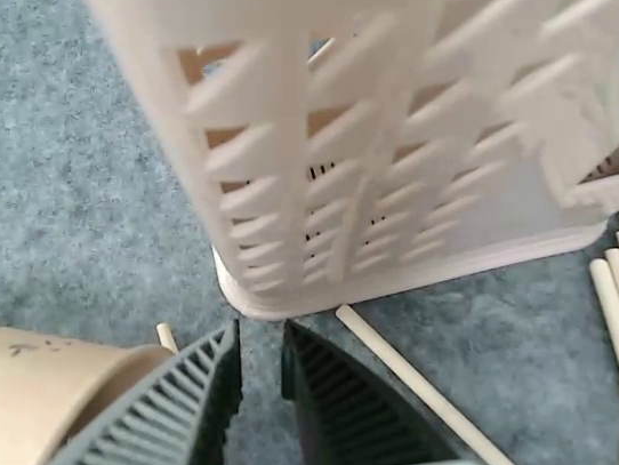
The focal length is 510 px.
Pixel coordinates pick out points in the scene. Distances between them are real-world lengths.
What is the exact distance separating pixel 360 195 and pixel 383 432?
0.149 feet

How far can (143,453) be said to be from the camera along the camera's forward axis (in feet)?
0.269

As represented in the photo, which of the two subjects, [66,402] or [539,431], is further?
[539,431]

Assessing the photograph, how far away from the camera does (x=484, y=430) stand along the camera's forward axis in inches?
6.54

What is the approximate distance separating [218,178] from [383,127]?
2.8cm

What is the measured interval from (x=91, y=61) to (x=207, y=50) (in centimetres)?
18.9

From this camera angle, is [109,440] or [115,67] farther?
[115,67]

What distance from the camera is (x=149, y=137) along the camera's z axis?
209mm

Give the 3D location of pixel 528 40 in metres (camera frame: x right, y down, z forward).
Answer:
(0.029, -0.026, 0.071)

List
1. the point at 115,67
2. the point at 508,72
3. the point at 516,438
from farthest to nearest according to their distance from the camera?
the point at 115,67 → the point at 516,438 → the point at 508,72

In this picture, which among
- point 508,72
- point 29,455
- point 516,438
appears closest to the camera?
point 508,72

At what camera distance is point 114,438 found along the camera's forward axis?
8.5cm

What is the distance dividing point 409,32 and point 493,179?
6.1 centimetres

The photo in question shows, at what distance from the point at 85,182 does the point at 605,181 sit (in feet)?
0.583

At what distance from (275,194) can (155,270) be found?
0.352 ft

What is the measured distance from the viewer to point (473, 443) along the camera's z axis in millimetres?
162

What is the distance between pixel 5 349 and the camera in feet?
0.409

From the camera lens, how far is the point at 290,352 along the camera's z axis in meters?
0.122

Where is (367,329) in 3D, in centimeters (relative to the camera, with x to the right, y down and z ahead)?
(2.0, 3.3, 17.6)

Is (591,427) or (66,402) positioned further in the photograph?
(591,427)

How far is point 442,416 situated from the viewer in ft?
0.543

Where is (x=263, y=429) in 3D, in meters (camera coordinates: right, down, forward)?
(-0.015, 0.064, 0.166)

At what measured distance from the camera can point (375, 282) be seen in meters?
0.172
